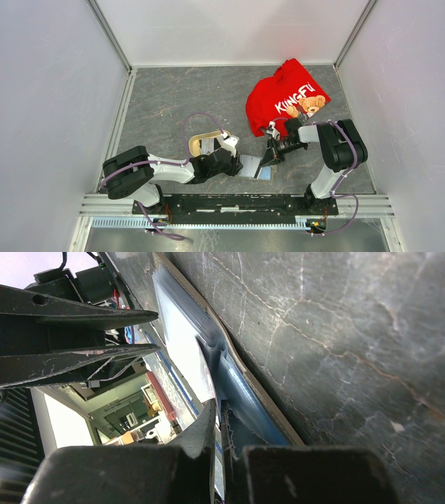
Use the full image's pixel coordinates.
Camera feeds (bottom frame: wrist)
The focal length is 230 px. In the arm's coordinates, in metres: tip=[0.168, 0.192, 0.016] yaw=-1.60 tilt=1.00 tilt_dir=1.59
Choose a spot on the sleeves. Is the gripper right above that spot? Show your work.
Sleeves: at (235, 385)
Going straight down, the gripper lands at: (234, 395)
Error right in the picture ~ 0.010 m
Error up in the picture ~ 0.030 m
Picture right, in the arm's axes = (cos(yaw), sin(yaw)) = (cos(-1.60), sin(-1.60)) = (-0.029, -1.000)
Picture up, in the arm's axes = (-sin(yaw), cos(yaw)) = (1.000, -0.029)
Move = error right * picture right + error up * picture up = 0.010 * (-0.029, -1.000) + 0.030 * (1.000, -0.029) = (0.030, -0.011) m
Goal = tip + move = (0.168, 0.192) + (0.030, -0.011) = (0.198, 0.181) m
Distance to move = sqrt(0.030**2 + (-0.011)**2) = 0.032 m
Lined up (within 0.02 m)? 0.032 >= 0.02, so no
